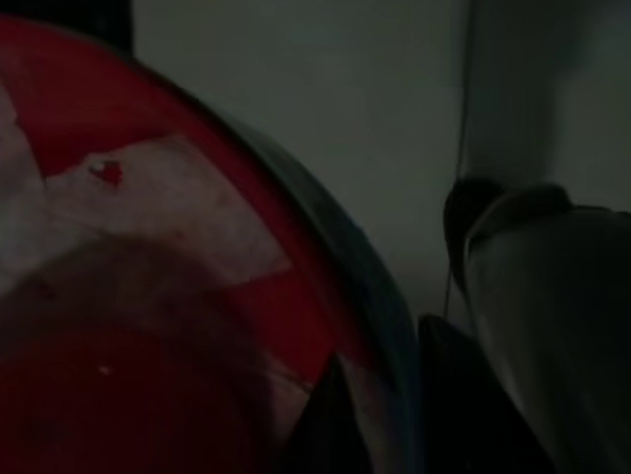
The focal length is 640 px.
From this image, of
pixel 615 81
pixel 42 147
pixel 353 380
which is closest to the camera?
pixel 353 380

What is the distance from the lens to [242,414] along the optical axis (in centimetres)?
13.3

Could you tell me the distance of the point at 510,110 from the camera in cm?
54.7

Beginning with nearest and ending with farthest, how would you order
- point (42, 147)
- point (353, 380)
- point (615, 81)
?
point (353, 380), point (42, 147), point (615, 81)

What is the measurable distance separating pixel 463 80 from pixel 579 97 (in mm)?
100

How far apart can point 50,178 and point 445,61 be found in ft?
1.515

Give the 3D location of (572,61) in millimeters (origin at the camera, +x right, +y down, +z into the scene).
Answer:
(217, -148, 531)

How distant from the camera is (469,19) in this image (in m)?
0.537

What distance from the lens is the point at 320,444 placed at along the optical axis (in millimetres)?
69

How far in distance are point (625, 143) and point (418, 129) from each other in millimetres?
178

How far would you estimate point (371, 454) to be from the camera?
72 millimetres

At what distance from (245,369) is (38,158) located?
61 millimetres

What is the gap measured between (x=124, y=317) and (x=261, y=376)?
0.122 feet

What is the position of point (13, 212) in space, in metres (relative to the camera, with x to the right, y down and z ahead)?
(-0.068, -0.005, 0.147)

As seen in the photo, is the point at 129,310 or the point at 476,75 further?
the point at 476,75

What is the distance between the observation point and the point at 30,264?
15.4 cm

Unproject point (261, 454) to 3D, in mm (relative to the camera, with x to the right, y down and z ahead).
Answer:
(-11, 44, 129)

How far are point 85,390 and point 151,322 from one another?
0.79 inches

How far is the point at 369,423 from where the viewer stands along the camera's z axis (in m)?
0.071

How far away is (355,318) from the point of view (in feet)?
0.239

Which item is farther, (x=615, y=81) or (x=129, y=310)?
(x=615, y=81)

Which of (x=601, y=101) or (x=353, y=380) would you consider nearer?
(x=353, y=380)

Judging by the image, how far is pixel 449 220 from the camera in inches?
22.89
